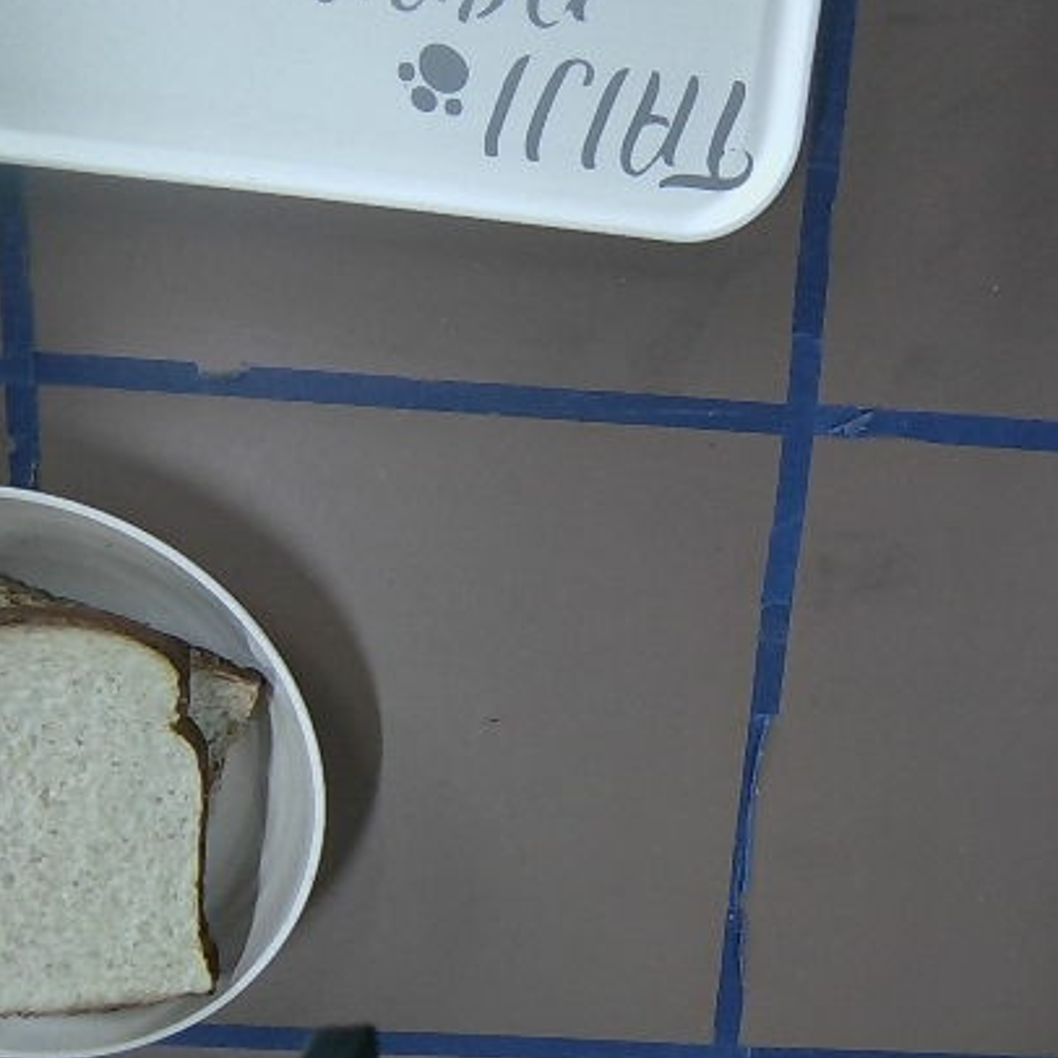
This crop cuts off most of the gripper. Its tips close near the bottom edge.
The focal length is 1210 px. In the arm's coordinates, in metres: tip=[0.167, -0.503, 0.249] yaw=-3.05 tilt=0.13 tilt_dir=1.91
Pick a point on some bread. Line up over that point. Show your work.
Bread: at (24, 754)
Where the gripper would land: (664, 621)
Error right in the image: about -0.195 m
Error up in the image: about -0.025 m
Image right, in the arm's axes = (cos(yaw), sin(yaw)) = (cos(-3.05), sin(-3.05)) = (-0.996, -0.091)
Image up, in the arm's axes = (-sin(yaw), cos(yaw)) = (0.091, -0.996)
Move = error right * image right + error up * image up = -0.195 * (-0.996, -0.091) + (-0.025) * (0.091, -0.996) = (0.192, 0.043) m
New position = tip + move = (0.167, -0.503) + (0.192, 0.043) = (0.359, -0.460) m
Length of the move = sqrt(0.192^2 + 0.043^2) = 0.197 m
Lined up before the move (within 0.02 m)? 0.197 >= 0.02, so no
